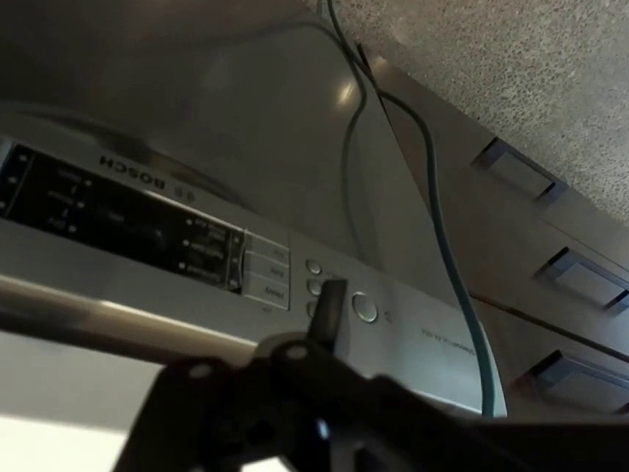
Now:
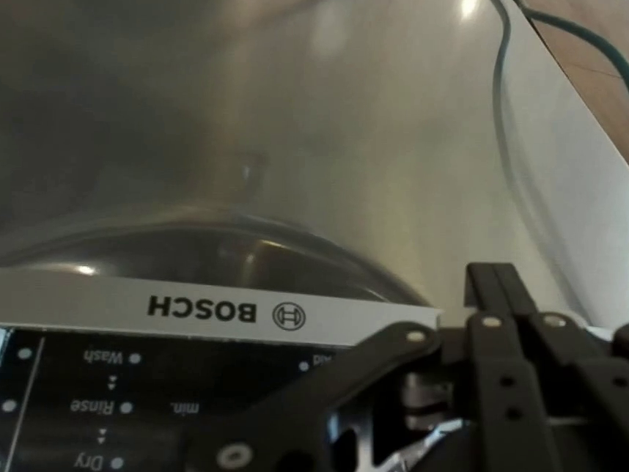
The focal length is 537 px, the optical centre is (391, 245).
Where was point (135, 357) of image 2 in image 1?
[88, 182]
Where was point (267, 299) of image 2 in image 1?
[172, 181]
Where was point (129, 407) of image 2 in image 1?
[82, 205]
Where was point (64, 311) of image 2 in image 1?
[48, 145]
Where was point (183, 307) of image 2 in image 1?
[121, 167]
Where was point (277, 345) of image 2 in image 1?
[175, 206]
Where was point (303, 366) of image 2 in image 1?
[189, 221]
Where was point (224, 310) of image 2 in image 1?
[145, 177]
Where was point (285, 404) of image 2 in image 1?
on the gripper
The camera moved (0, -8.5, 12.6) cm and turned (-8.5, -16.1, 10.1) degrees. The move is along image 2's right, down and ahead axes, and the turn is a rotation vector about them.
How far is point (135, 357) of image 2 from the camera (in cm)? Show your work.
Same point in image 1: (88, 182)
Lens distortion: small
Corrected for the turn = (88, 182) rotated by (8.5, 16.1, -10.1) degrees = (247, 148)
Parallax in y = 148 − 357 = -209 px
Pixels from centre = 148 − 245 = -97 px
Depth = (focal length × move down − pixels from centre × move ahead) ÷ parallax = (537 × (-8.5) − (-97) × 12.6) ÷ (-209) = (-4564.5 − (-1222.2)) ÷ (-209) = -3342.3 ÷ (-209) = 16.0 cm
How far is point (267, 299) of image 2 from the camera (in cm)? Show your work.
Same point in image 1: (172, 181)
Lens distortion: small
Corrected for the turn = (172, 181) rotated by (8.5, 16.1, -10.1) degrees = (316, 131)
Parallax in y = 131 − 299 = -168 px
Pixels from centre = 131 − 245 = -114 px
Depth = (focal length × move down − pixels from centre × move ahead) ÷ parallax = (537 × (-8.5) − (-114) × 12.6) ÷ (-168) = (-4564.5 − (-1436.4)) ÷ (-168) = -3128.1 ÷ (-168) = 18.6 cm
